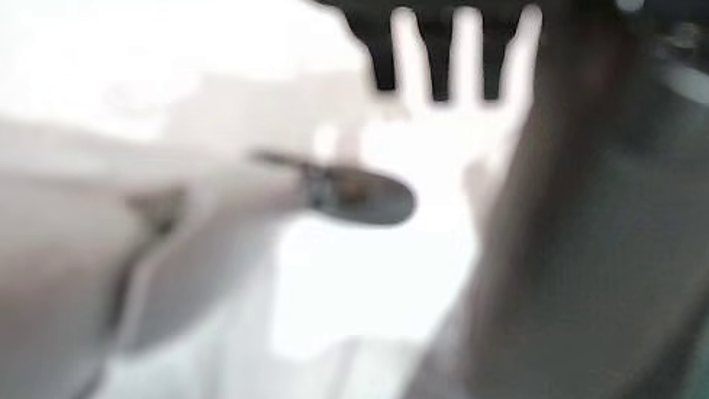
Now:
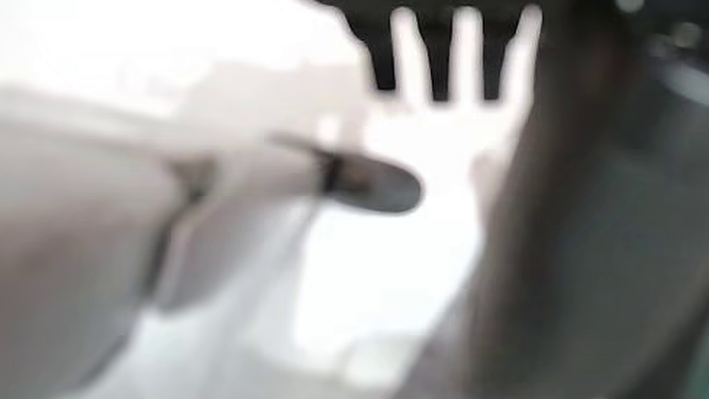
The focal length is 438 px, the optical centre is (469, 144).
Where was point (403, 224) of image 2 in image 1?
[397, 235]
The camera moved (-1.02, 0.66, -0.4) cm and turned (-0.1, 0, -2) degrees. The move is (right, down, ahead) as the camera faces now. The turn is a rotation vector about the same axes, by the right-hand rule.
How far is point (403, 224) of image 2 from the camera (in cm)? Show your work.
In image 1: (397, 235)
Lens distortion: small
With the camera's turn undone = (397, 235) rotated by (0.1, 0, 2) degrees = (394, 232)
Shift in x = 394 - 403 = -9 px, too small to triangulate
Depth by eye: about 50.3 cm
